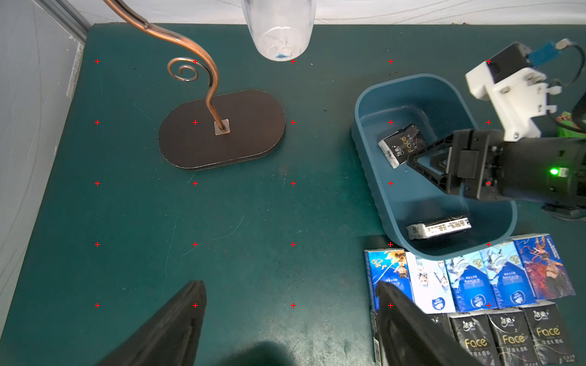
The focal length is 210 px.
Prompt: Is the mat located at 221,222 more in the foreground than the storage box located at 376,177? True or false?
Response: false

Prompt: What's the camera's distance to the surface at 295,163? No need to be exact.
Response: 35 cm

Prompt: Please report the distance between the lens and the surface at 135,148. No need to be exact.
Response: 36 cm

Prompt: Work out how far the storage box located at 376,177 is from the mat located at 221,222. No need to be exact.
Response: 24 cm

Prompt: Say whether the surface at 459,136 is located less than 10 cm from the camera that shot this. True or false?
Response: false

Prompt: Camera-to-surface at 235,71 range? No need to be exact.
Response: 39 cm

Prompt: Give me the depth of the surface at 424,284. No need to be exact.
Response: 28 cm

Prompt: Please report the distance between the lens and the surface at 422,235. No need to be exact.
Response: 29 cm

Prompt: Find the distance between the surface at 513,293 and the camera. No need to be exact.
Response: 28 cm

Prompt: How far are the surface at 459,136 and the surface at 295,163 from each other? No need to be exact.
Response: 22 cm

